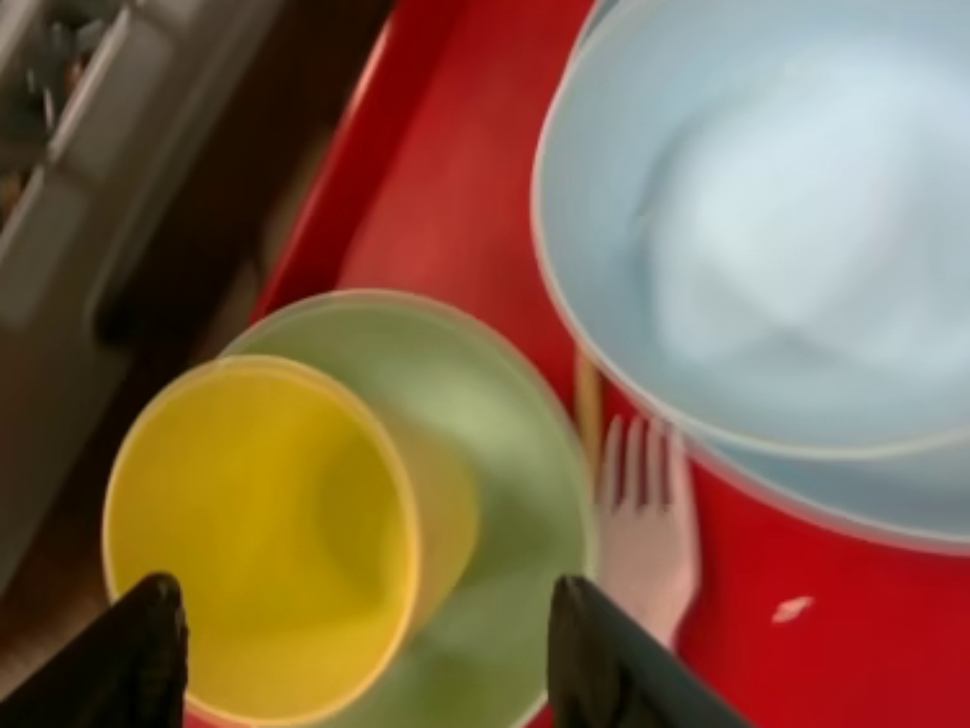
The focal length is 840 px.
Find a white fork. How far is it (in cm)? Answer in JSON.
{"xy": [644, 492], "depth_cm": 22.1}
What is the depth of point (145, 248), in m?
0.282
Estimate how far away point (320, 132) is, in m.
0.283
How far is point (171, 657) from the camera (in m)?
0.088
